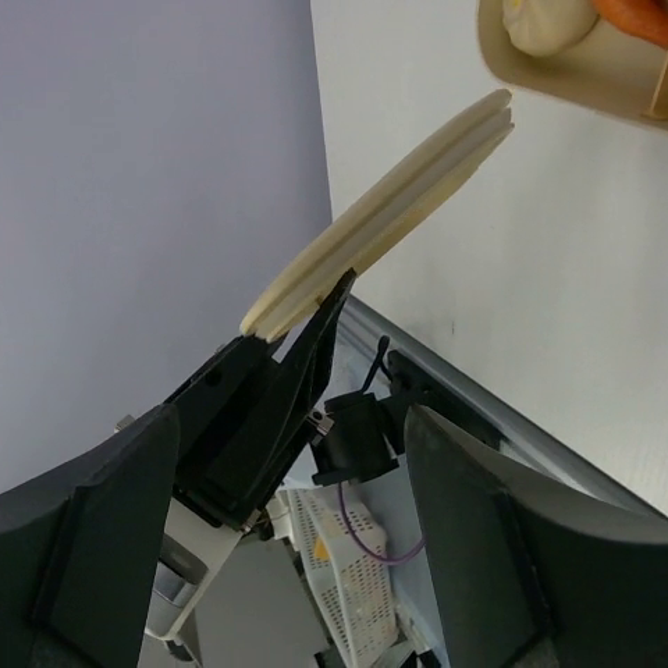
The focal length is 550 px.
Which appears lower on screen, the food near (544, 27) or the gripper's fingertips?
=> The gripper's fingertips.
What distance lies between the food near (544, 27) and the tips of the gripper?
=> 10.6 in.
